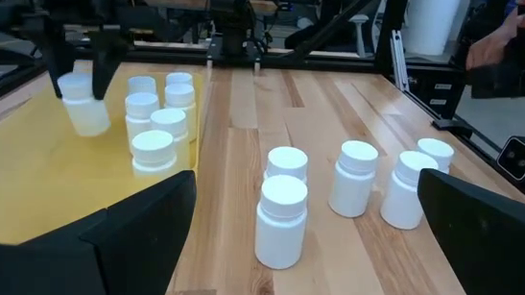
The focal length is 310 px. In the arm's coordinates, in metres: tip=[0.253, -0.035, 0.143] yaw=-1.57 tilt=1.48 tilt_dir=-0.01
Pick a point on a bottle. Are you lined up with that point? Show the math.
Bottle: at (83, 108)
Spot straight below the gripper: below the image
Error right in the image: about -0.230 m
Error up in the image: about 0.235 m
Image right, in the arm's axes = (cos(yaw), sin(yaw)) = (cos(-1.57), sin(-1.57)) = (0.001, -1.000)
Image up, in the arm's axes = (-sin(yaw), cos(yaw)) = (1.000, 0.001)
Move = error right * image right + error up * image up = -0.230 * (0.001, -1.000) + 0.235 * (1.000, 0.001) = (0.235, 0.230) m
Goal = tip + move = (0.253, -0.035) + (0.235, 0.230) = (0.488, 0.195) m
Distance to move = sqrt(0.235^2 + 0.230^2) = 0.329 m
Lined up (within 0.02 m)? 0.329 >= 0.02, so no
